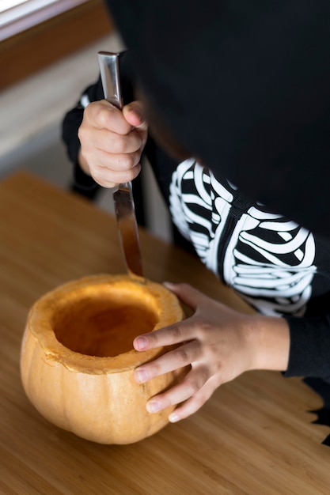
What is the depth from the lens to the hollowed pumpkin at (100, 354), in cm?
61.7
